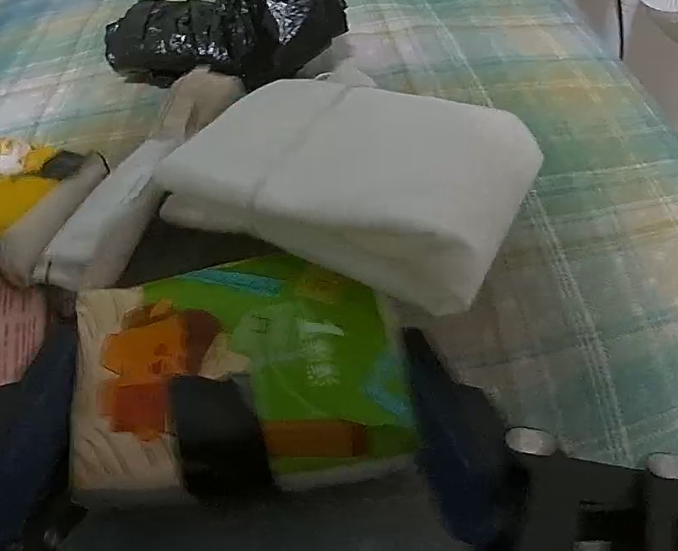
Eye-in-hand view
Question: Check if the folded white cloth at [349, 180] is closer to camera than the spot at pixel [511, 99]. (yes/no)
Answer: Yes

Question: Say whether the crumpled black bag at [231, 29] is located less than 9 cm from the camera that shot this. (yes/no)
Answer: No

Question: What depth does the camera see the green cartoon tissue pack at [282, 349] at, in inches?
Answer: 4.1

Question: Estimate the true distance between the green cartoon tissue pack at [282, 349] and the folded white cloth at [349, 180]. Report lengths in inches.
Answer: 1.5

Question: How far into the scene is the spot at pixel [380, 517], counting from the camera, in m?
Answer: 0.107

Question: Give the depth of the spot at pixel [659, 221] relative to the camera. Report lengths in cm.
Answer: 15.0

